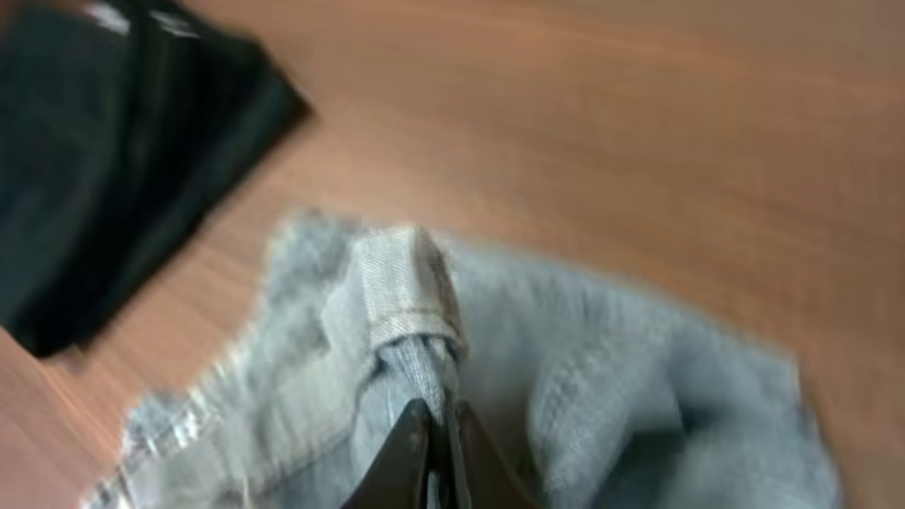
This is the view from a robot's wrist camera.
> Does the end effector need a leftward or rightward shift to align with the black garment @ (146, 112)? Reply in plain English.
Horizontally, the black garment @ (146, 112) is offset from the gripper to the left.
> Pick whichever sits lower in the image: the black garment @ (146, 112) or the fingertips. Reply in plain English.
In the image, the fingertips appear lower than the black garment @ (146, 112).
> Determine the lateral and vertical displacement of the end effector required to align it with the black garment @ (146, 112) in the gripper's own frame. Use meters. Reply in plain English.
Aligning the claw with the black garment @ (146, 112) in the gripper's own frame takes 0.204 m left and 0.030 m up.
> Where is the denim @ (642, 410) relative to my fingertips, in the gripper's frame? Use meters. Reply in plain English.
The hand-frame displacement from the fingertips to the denim @ (642, 410) is 0.078 m right, 0.062 m down and 0.069 m forward.
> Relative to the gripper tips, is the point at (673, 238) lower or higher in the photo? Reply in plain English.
In the photo, the point at (673, 238) appears higher than the gripper tips.
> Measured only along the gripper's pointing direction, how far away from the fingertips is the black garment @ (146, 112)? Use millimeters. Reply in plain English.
Only counting the approach direction, the black garment @ (146, 112) is forward of the fingertip plane by 243 mm.
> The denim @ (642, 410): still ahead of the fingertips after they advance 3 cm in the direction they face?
Yes
